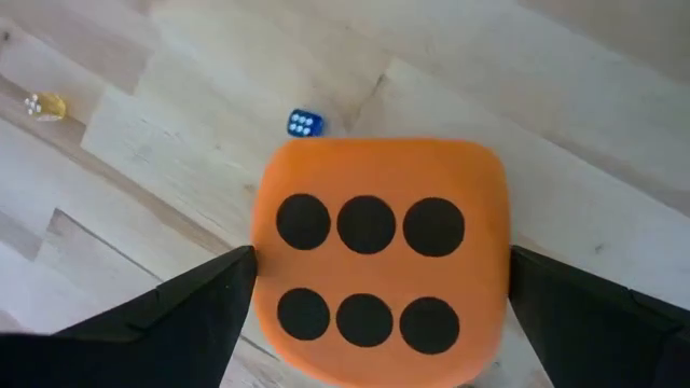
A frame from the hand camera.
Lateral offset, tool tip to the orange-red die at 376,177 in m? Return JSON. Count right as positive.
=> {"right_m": -0.002}
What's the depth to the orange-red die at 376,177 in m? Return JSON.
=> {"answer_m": 0.100}
